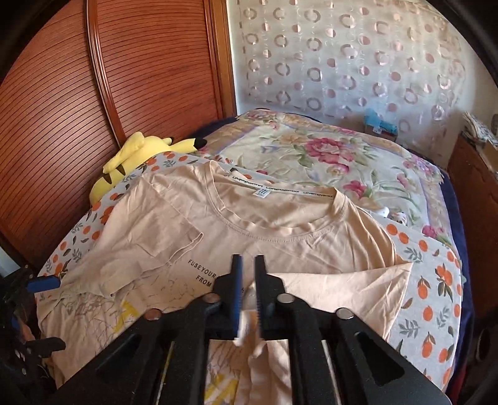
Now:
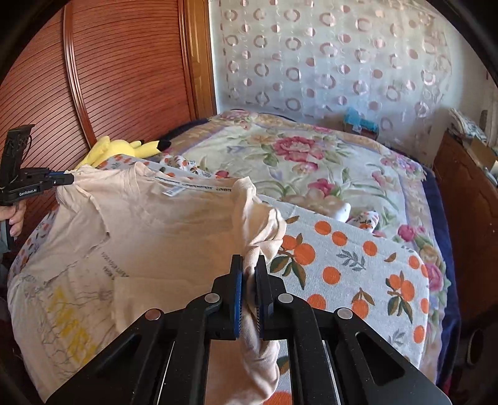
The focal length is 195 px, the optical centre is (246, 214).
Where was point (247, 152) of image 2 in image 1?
[282, 152]
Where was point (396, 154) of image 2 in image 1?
[416, 157]
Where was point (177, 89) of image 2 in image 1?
[205, 87]
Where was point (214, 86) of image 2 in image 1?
[234, 84]
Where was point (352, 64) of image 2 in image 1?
[371, 66]
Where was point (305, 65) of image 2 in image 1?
[326, 65]
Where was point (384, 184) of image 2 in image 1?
[408, 186]
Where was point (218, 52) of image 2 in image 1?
[237, 50]
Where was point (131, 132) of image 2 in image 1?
[161, 128]
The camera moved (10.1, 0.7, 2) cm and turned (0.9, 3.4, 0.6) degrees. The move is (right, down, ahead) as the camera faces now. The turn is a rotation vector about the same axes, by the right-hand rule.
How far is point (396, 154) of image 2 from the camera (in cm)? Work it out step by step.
In image 1: (416, 157)
Lens distortion: too large to triangulate
Depth ≈ 84.7 cm
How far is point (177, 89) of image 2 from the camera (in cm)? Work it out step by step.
In image 1: (205, 87)
Lens distortion: too large to triangulate
Depth ≈ 91.4 cm
